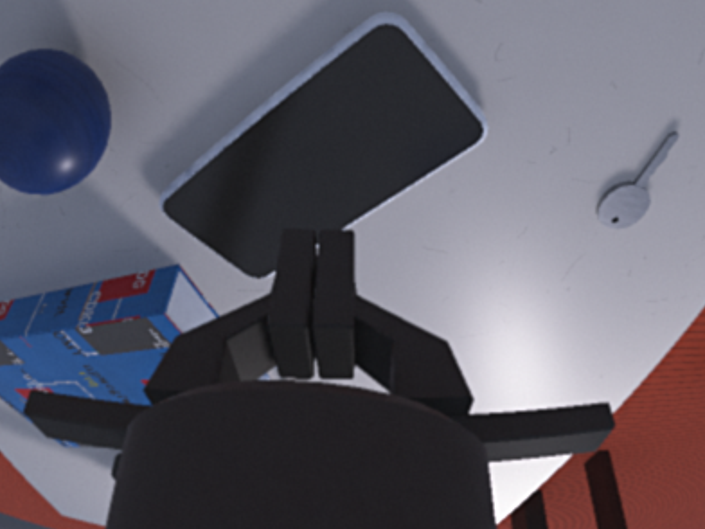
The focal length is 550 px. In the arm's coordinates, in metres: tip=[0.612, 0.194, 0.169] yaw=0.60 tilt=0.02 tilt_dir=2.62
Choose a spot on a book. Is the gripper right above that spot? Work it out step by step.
Book: pixel (80, 337)
Where the gripper would land: (338, 72)
Error right in the picture ≈ -0.146 m
Error up in the picture ≈ -0.140 m
Picture right, in the arm's axes = (cos(yaw), sin(yaw)) = (cos(0.60), sin(0.60)) = (0.825, 0.565)
Picture up, in the arm's axes = (-sin(yaw), cos(yaw)) = (-0.565, 0.825)
Move = error right * picture right + error up * picture up = -0.146 * (0.825, 0.565) + (-0.140) * (-0.565, 0.825) = (-0.041, -0.198) m
Goal = tip + move = (0.612, 0.194) + (-0.041, -0.198) = (0.571, -0.004) m
Length of the move = sqrt((-0.041)^2 + (-0.198)^2) = 0.202 m
Lined up (within 0.02 m)? 0.202 >= 0.02, so no
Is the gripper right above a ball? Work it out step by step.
Ball: pixel (42, 121)
Where the gripper would land: (338, 72)
Error right in the picture ≈ -0.099 m
Error up in the picture ≈ 0.006 m (as if seen from straight overhead; perspective puts the point's pixel below the landing spot)
Picture right, in the arm's axes = (cos(yaw), sin(yaw)) = (cos(0.60), sin(0.60)) = (0.825, 0.565)
Picture up, in the arm's axes = (-sin(yaw), cos(yaw)) = (-0.565, 0.825)
Move = error right * picture right + error up * picture up = -0.099 * (0.825, 0.565) + 0.006 * (-0.565, 0.825) = (-0.085, -0.051) m
Goal = tip + move = (0.612, 0.194) + (-0.085, -0.051) = (0.527, 0.143) m
Length of the move = sqrt((-0.085)^2 + (-0.051)^2) = 0.099 m
Lined up (within 0.02 m)? 0.099 >= 0.02, so no
